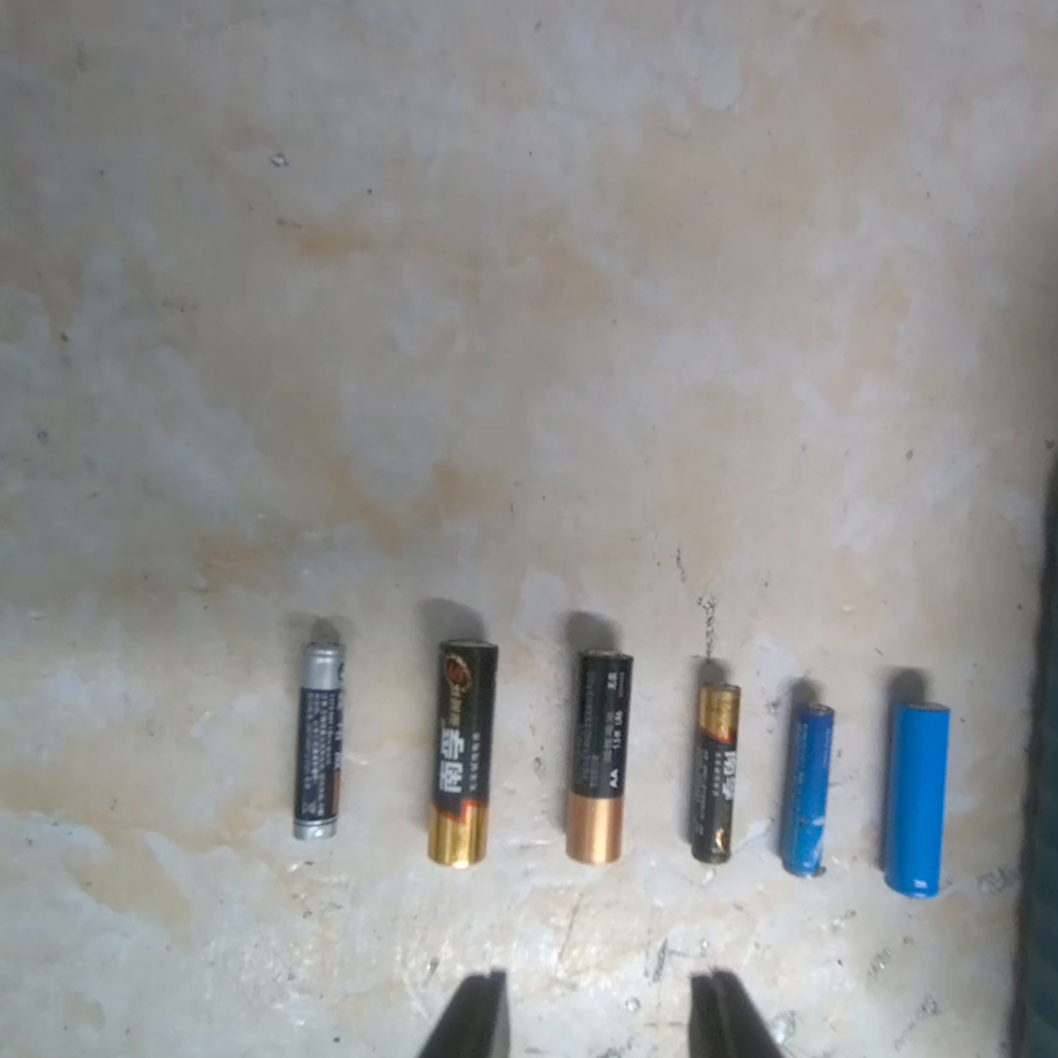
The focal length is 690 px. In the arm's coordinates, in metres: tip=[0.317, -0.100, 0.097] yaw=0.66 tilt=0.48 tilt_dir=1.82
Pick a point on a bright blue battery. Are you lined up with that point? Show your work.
Bright blue battery: pixel (918, 782)
Spot straight below the gripper: (553, 815)
Offset right in the image: about 0.096 m
Offset up in the image: about 0.006 m
Image right, in the arm's axes = (cos(yaw), sin(yaw)) = (cos(0.66), sin(0.66)) = (0.790, 0.613)
Image up, in the arm's axes = (-sin(yaw), cos(yaw)) = (-0.613, 0.790)
Move = offset right * image right + offset up * image up = 0.096 * (0.790, 0.613) + 0.006 * (-0.613, 0.790) = (0.072, 0.064) m
Goal = tip + move = (0.317, -0.100) + (0.072, 0.064) = (0.389, -0.036) m
Length of the move = sqrt(0.072^2 + 0.064^2) = 0.096 m
Lined up (within 0.02 m)? 0.096 >= 0.02, so no
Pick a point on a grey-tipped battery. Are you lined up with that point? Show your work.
Grey-tipped battery: pixel (315, 799)
Spot straight below the gripper: (553, 815)
Offset right in the image: about -0.055 m
Offset up in the image: about 0.010 m
Image right, in the arm's axes = (cos(yaw), sin(yaw)) = (cos(0.66), sin(0.66)) = (0.790, 0.613)
Image up, in the arm's axes = (-sin(yaw), cos(yaw)) = (-0.613, 0.790)
Move = offset right * image right + offset up * image up = -0.055 * (0.790, 0.613) + 0.010 * (-0.613, 0.790) = (-0.050, -0.026) m
Goal = tip + move = (0.317, -0.100) + (-0.050, -0.026) = (0.267, -0.126) m
Length of the move = sqrt((-0.050)^2 + (-0.026)^2) = 0.056 m
Lined up (within 0.02 m)? 0.056 >= 0.02, so no
